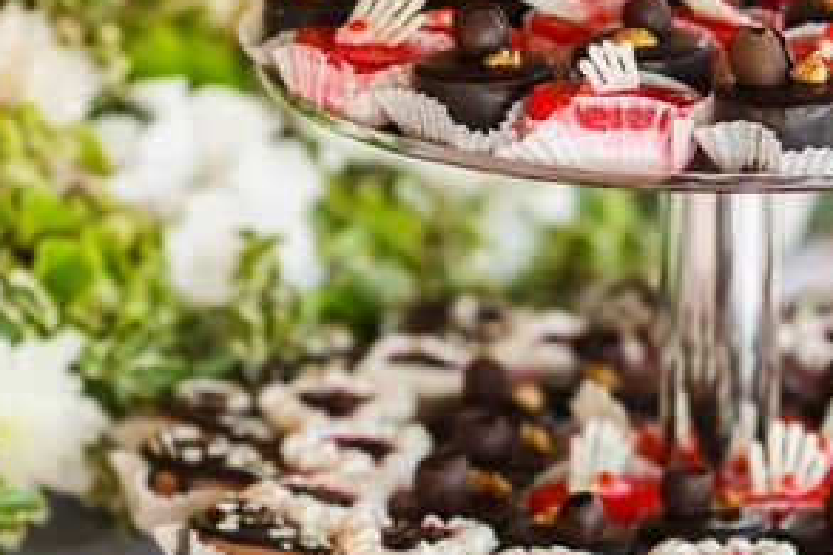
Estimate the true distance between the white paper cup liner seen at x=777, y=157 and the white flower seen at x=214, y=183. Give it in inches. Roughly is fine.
11 inches
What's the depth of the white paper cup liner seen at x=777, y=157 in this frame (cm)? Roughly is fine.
74 centimeters
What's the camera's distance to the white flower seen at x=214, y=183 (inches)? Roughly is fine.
38 inches
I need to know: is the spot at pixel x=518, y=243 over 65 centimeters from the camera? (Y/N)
Y
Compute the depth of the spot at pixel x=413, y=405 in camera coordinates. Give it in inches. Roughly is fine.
35 inches
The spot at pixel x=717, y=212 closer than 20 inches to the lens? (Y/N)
N
